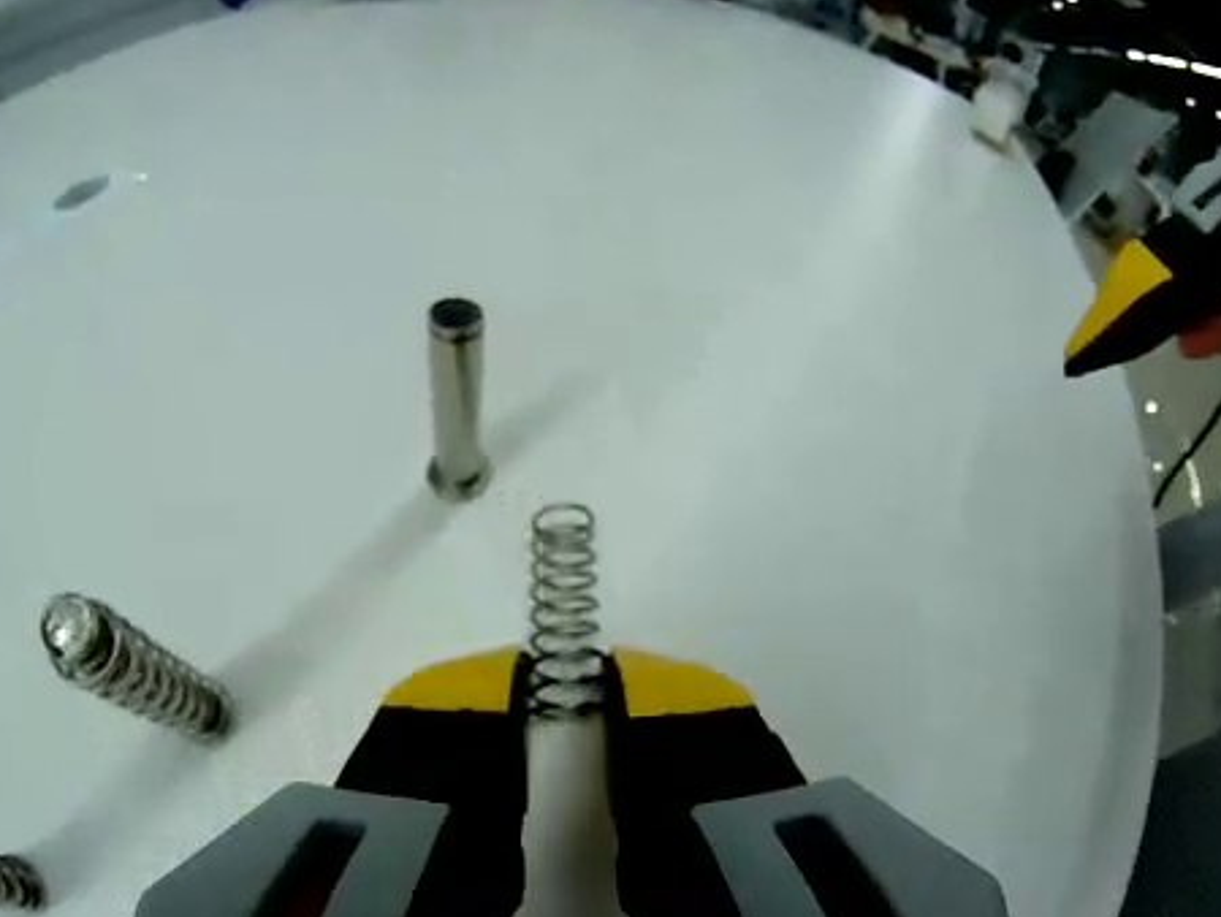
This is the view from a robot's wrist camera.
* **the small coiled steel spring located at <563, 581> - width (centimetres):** 1.7
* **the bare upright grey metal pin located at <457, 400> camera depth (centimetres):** 12.5
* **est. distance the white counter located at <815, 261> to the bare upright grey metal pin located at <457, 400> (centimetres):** 21.7
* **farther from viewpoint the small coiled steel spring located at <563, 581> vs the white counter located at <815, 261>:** white counter
